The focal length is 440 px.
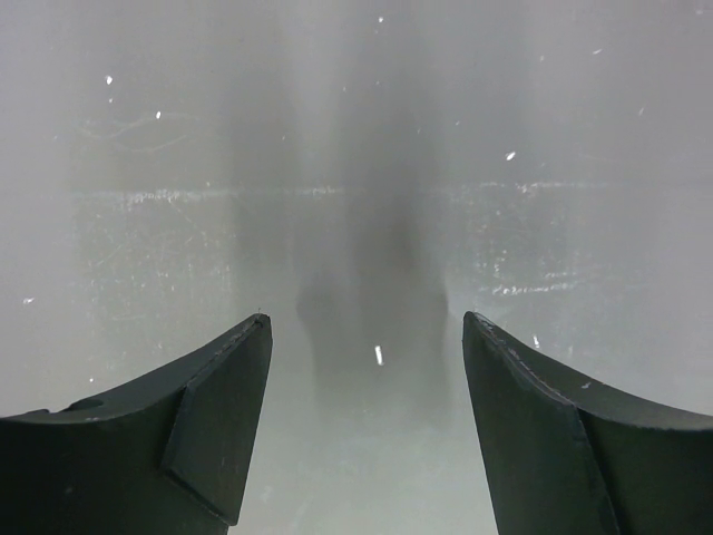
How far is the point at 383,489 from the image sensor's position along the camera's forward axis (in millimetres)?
184

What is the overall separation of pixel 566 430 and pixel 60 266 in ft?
0.605

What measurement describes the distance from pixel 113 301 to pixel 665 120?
219mm

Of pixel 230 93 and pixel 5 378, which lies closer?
pixel 230 93

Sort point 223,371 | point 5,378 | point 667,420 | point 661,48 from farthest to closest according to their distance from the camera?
1. point 5,378
2. point 661,48
3. point 223,371
4. point 667,420

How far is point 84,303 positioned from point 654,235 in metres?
0.223

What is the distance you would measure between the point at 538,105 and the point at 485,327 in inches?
3.33

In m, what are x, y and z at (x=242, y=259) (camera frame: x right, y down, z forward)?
(-0.046, -0.004, 0.168)

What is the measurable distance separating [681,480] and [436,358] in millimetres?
123

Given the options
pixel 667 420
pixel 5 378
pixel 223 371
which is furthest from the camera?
pixel 5 378

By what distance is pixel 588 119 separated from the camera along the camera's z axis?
0.155 m

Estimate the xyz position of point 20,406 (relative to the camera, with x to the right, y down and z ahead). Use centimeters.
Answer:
(-14.4, 5.8, 18.2)

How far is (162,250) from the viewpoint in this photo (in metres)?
0.168

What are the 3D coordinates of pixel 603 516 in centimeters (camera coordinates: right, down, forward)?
(3.6, 3.8, 6.5)

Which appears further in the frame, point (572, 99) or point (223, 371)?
point (572, 99)

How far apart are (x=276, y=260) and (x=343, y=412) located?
6.8 centimetres

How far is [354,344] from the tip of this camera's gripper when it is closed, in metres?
0.026

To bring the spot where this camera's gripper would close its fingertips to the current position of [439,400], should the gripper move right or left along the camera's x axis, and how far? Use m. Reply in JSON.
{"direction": "right", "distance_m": 0.030}

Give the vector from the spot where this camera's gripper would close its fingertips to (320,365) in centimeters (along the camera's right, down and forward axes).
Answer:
(-1.8, 2.0, 2.5)

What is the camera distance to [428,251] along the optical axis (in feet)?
0.542

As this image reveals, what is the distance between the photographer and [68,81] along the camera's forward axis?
158 millimetres

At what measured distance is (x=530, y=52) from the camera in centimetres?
15.1

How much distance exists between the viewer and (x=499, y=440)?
0.354ft

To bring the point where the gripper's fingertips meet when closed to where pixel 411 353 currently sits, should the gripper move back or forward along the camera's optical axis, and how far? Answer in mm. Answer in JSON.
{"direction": "forward", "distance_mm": 23}

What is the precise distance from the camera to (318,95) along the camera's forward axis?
0.156 meters

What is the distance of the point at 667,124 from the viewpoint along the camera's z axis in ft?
0.505

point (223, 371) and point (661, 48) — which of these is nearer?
point (223, 371)
